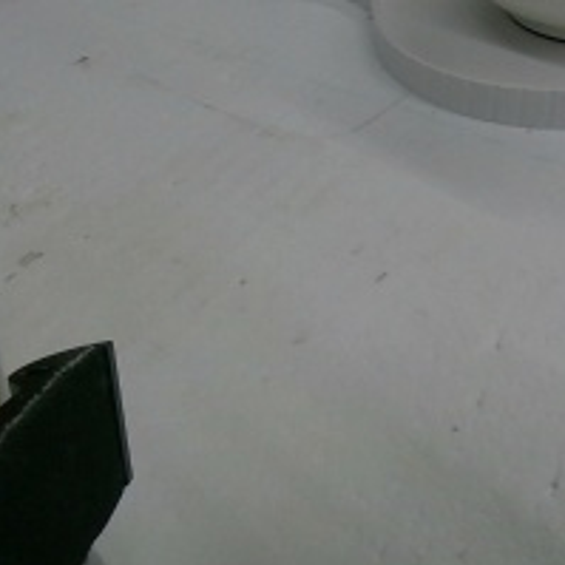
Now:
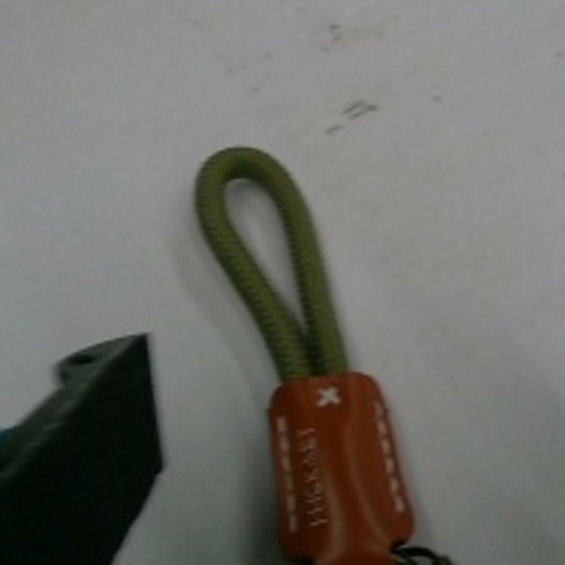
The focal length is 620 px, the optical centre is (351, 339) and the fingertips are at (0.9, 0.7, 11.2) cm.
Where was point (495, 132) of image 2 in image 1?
[127, 246]
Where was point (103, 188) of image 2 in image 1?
out of view
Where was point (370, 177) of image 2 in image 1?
[36, 302]
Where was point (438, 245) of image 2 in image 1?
[83, 334]
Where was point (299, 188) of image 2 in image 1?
out of view
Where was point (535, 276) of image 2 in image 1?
[152, 334]
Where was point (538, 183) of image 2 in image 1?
[155, 272]
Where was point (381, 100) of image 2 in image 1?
[46, 248]
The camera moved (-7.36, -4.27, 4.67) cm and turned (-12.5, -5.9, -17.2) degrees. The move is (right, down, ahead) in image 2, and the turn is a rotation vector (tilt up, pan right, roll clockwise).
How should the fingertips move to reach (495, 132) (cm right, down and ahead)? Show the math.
In image 1: (127, 246)
Lens distortion: small
With the camera's turn undone = (127, 246) rotated by (12.5, 5.9, 17.2) degrees = (243, 51)
Disparity in x = 243 − 495 = -252 px
Pixels from centre = 243 − 351 = -108 px
Depth = (focal length × move right − pixels from centre × move ahead) ÷ disparity = (620 × (-7.36) − (-108) × 4.67) ÷ (-252) = (-4563.2 − (-504.36)) ÷ (-252) = -4058.84 ÷ (-252) = 16.1 cm
Right of the camera = (x − centre x) × depth ÷ focal length = (495 − 351) × 16.1 ÷ 620 = 3.7 cm
Down from the camera = (y − centre y) × depth ÷ focal length = (132 − 339) × 16.1 ÷ 620 = -5.4 cm
From the fingertips = (right, down, depth) − fingertips = (3.7, -5.4, 16.1) − (0.9, 0.7, 11.2) = (2.8, -6.1, 4.9) cm
Would closing now pinch that exact spot? no
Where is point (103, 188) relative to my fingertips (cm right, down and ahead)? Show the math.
In image 1: out of view, so can't triangulate
Depth ≈ 15.9 cm
Right of the camera = (x − centre x) × depth ÷ focal length = (103 − 351) × 15.9 ÷ 620 = -6.4 cm
Down from the camera = (y − centre y) × depth ÷ focal length = (188 − 339) × 15.9 ÷ 620 = -3.9 cm
From the fingertips = (right, down, depth) − fingertips = (-6.4, -3.9, 15.9) − (0.9, 0.7, 11.2) = (-7.3, -4.6, 4.7) cm
Would closing now pinch that exact spot? no
